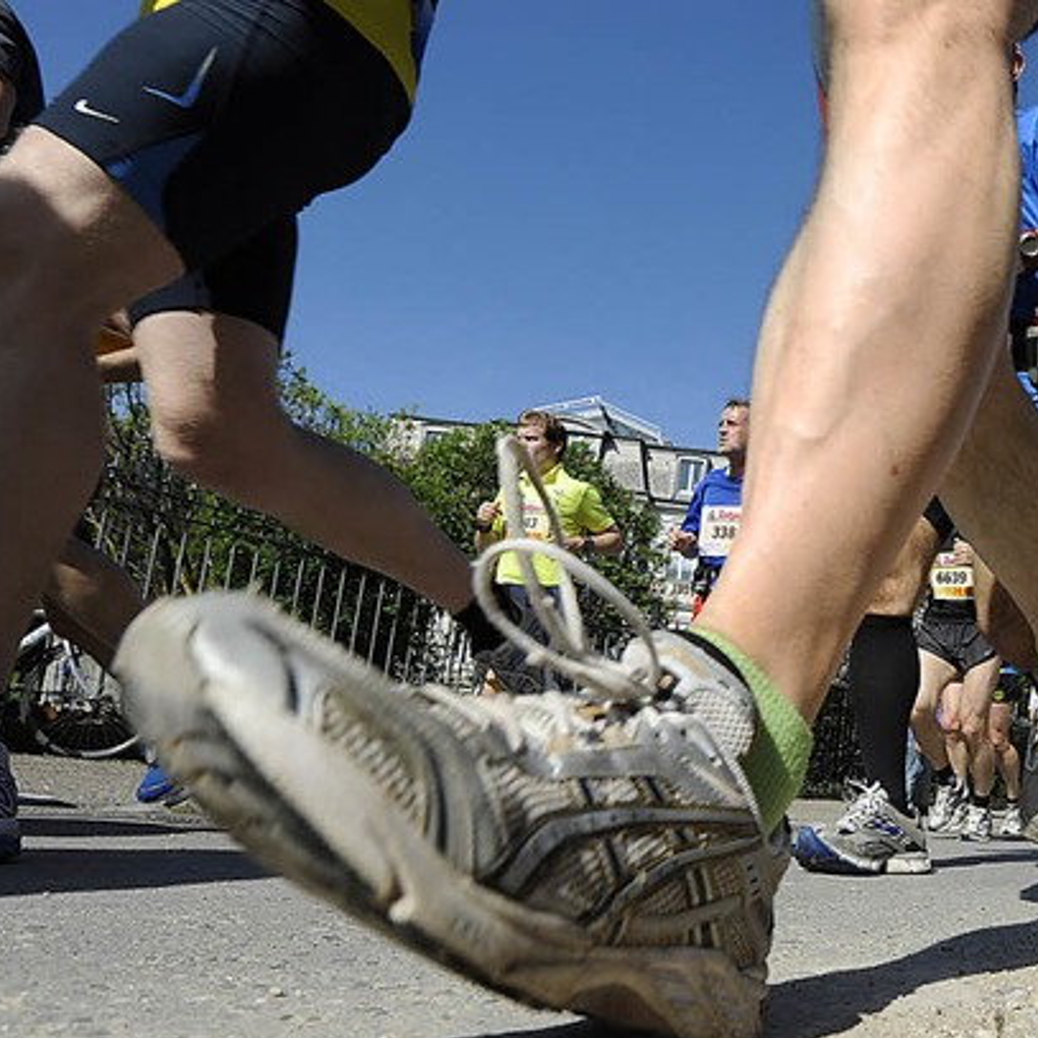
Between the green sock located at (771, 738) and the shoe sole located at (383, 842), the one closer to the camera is the shoe sole.
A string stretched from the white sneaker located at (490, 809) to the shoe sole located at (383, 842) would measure 5.3 centimetres.
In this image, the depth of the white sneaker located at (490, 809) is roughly 71.2 centimetres.
